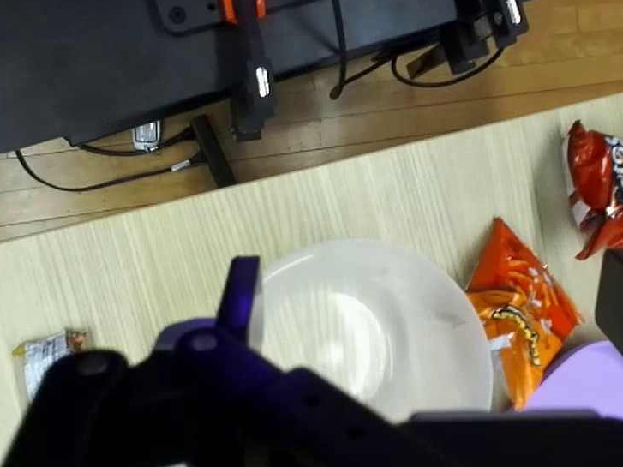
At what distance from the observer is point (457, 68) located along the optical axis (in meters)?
0.562

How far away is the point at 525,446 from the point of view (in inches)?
3.52

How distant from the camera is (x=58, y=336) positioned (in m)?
0.449

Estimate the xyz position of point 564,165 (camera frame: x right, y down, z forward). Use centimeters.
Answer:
(22.0, -5.9, 54.1)

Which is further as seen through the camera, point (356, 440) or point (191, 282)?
point (191, 282)

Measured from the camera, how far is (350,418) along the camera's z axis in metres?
0.086

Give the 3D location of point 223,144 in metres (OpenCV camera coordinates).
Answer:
(-0.168, -0.170, 1.186)

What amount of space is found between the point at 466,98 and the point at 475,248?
32.93 inches

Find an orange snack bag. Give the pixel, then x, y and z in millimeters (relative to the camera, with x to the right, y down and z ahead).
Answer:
[526,308], at (163, 56, 478)

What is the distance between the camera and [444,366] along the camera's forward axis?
0.491 meters

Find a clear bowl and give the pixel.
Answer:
[377,316]

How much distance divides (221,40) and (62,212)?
798 mm

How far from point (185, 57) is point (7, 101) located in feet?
0.405

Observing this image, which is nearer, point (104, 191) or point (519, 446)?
point (519, 446)

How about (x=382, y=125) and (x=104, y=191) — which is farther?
(x=382, y=125)

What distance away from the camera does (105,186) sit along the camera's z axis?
115.1 cm

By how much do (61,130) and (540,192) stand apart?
388 millimetres

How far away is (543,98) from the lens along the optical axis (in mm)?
1329

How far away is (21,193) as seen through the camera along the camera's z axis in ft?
3.672
